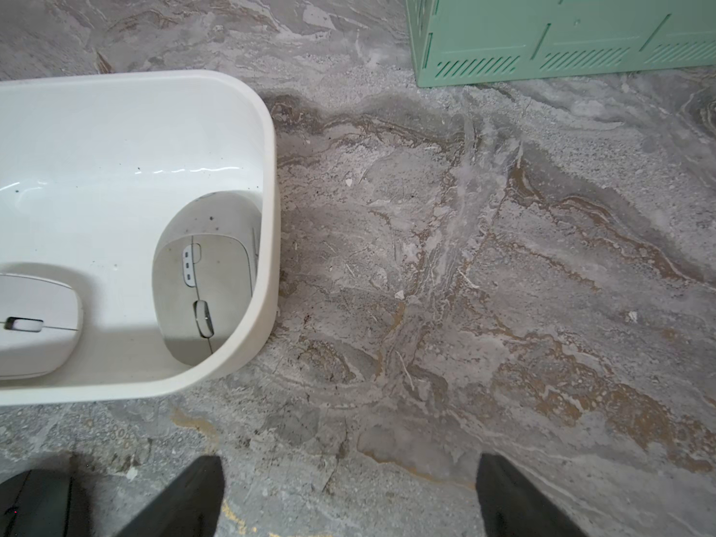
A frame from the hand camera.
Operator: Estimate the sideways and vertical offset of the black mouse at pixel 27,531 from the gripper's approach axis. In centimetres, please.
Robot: 16.0 cm left and 8.4 cm down
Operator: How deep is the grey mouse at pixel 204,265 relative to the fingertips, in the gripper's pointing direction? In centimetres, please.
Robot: 10.0 cm
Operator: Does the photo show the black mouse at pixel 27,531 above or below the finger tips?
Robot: below
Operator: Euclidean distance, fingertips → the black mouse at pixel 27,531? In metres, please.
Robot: 0.183 m
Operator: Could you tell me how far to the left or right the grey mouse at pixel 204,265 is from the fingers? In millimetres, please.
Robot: 82 mm left
